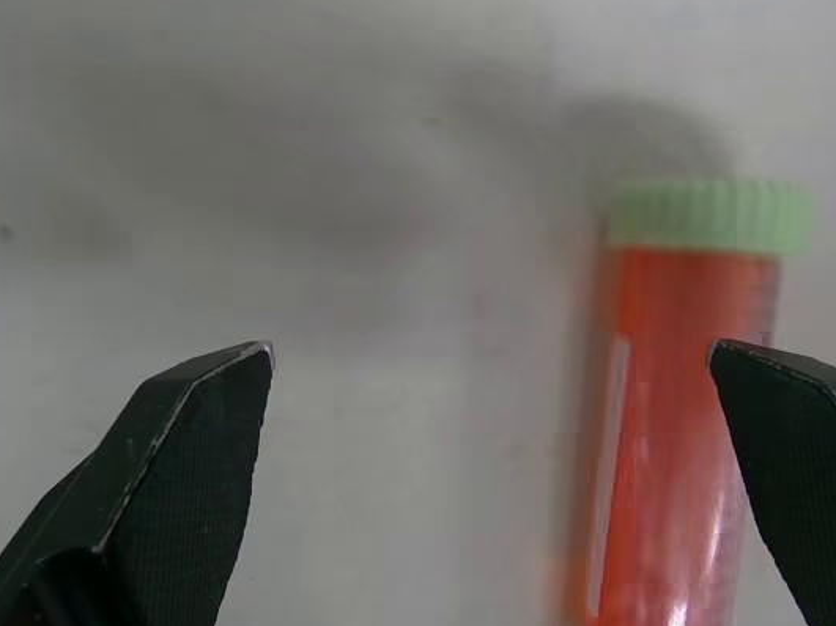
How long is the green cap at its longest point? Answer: 4.5 centimeters.
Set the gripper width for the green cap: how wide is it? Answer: 1.4 centimeters.
